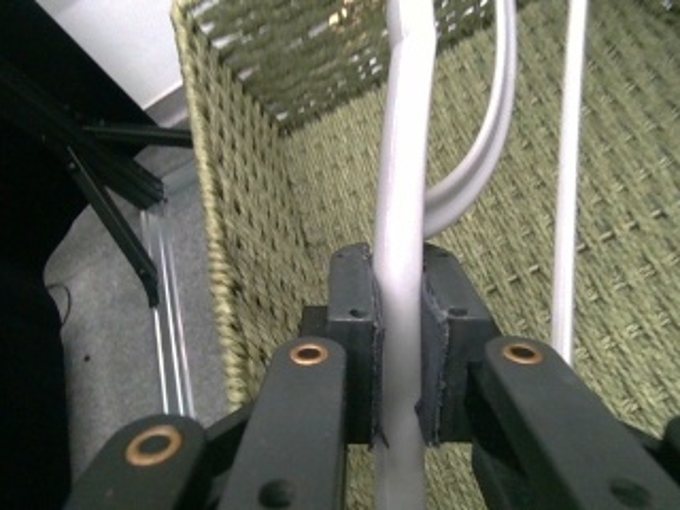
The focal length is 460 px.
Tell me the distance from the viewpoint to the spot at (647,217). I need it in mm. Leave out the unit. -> 224
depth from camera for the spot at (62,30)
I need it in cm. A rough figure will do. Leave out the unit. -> 98
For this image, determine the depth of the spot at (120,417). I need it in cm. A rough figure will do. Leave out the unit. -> 100
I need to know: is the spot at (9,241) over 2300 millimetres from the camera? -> No.
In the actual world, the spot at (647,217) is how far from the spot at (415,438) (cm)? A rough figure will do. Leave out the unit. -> 20
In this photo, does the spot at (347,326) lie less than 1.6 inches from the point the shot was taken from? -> No.
